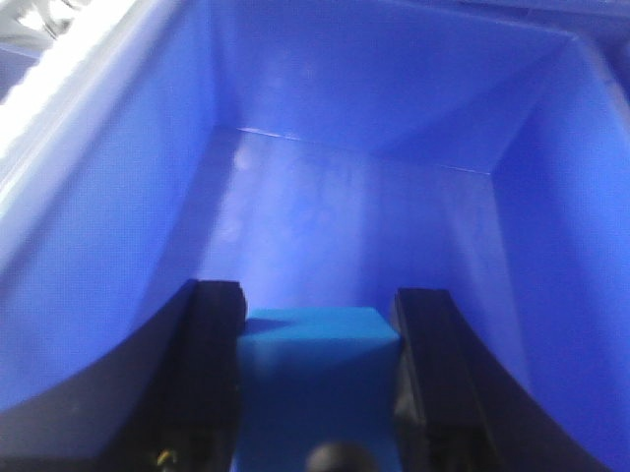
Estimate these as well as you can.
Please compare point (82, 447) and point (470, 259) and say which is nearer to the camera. Point (82, 447)
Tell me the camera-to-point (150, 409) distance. 7.1 cm
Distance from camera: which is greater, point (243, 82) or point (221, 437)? Point (243, 82)
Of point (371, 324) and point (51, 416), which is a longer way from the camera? Point (371, 324)
